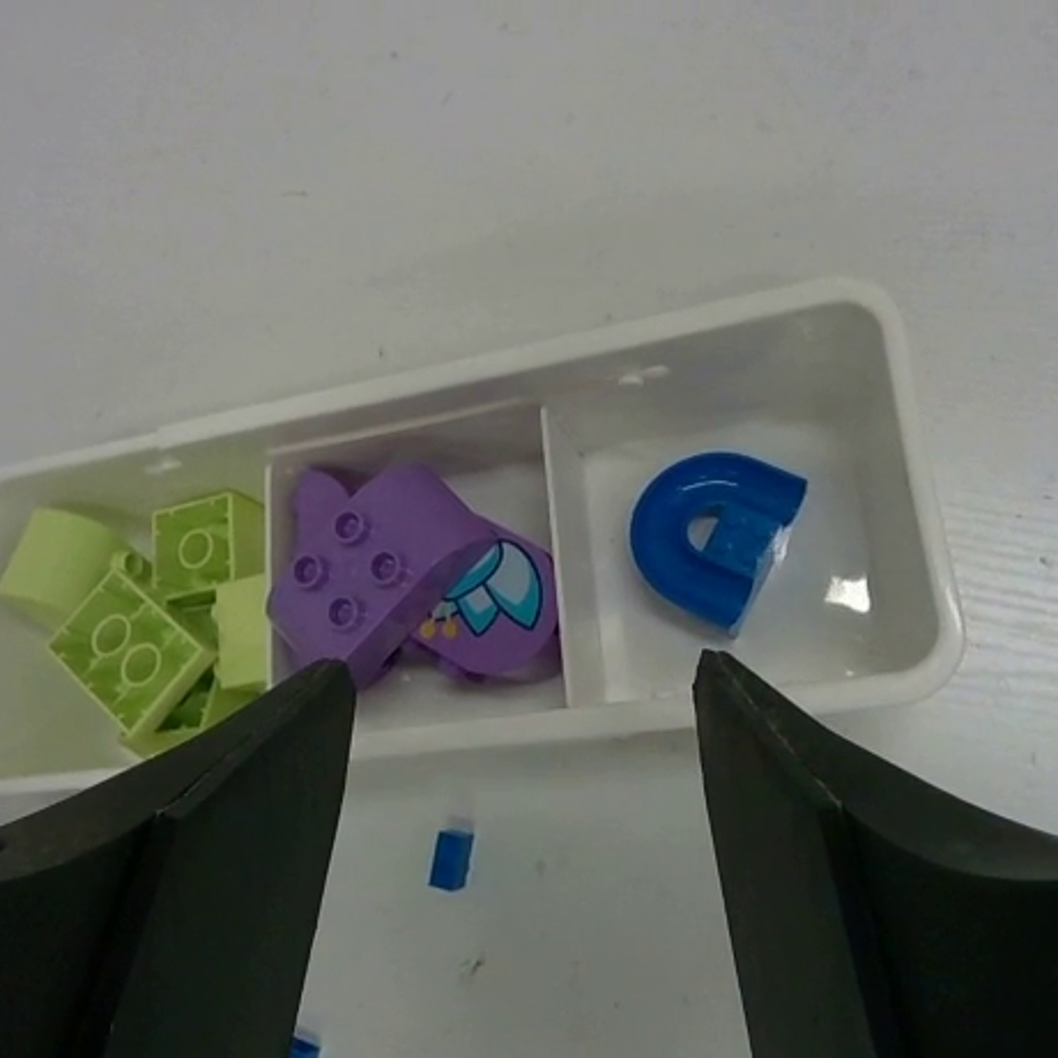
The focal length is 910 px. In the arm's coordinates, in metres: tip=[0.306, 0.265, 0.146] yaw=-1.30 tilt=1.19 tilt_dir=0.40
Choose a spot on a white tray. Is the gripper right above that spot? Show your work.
White tray: at (546, 435)
Going straight down, the gripper lands at: (610, 717)
Error right in the image ≈ -0.019 m
Error up in the image ≈ 0.078 m
Image right, in the arm's axes = (cos(yaw), sin(yaw)) = (cos(-1.30), sin(-1.30)) = (0.267, -0.964)
Image up, in the arm's axes = (-sin(yaw), cos(yaw)) = (0.964, 0.267)
Move = error right × image right + error up × image up = -0.019 × (0.267, -0.964) + 0.078 × (0.964, 0.267) = (0.070, 0.039) m
Target = tip + move = (0.306, 0.265) + (0.070, 0.039) = (0.376, 0.304) m
Length of the move = √(0.070² + 0.039²) = 0.080 m
Lined up (within 0.02 m)? 0.080 ≥ 0.02, so no
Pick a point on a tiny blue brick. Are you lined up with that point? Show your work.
Tiny blue brick: at (454, 845)
Going straight down, the gripper lands at: (610, 717)
Error right in the image ≈ -0.062 m
Error up in the image ≈ -0.028 m
Image right, in the arm's axes = (cos(yaw), sin(yaw)) = (cos(-1.30), sin(-1.30)) = (0.267, -0.964)
Image up, in the arm's axes = (-sin(yaw), cos(yaw)) = (0.964, 0.267)
Move = error right × image right + error up × image up = -0.062 × (0.267, -0.964) + (-0.028) × (0.964, 0.267) = (-0.044, 0.052) m
Target = tip + move = (0.306, 0.265) + (-0.044, 0.052) = (0.262, 0.317) m
Length of the move = √((-0.044)² + 0.052²) = 0.068 m
Lined up (within 0.02 m)? 0.068 ≥ 0.02, so no
